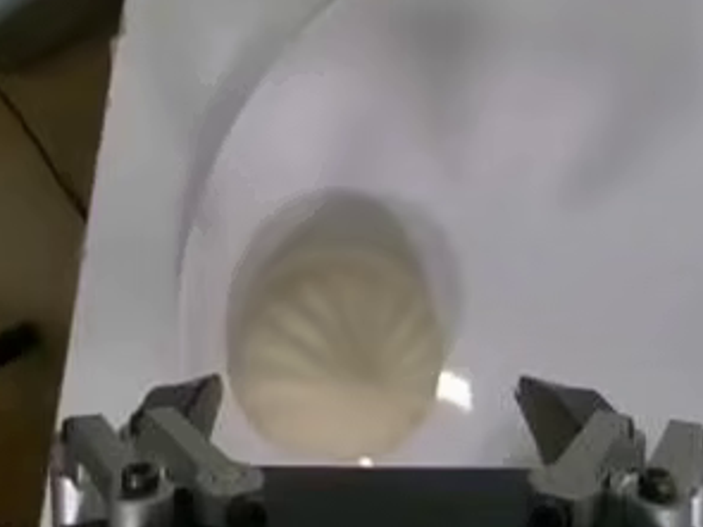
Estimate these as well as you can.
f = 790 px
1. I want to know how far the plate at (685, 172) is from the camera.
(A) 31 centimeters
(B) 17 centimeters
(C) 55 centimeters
A
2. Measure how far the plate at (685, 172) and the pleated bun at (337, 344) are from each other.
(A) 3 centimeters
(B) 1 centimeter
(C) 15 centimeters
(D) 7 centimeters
C
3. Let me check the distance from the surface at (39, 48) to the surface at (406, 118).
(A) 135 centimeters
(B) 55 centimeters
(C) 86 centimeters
C
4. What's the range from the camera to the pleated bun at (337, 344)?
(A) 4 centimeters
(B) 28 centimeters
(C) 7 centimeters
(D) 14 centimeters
B
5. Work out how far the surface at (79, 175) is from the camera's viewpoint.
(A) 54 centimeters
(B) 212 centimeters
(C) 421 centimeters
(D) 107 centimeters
D
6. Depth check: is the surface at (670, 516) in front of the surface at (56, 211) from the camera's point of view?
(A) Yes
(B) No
A
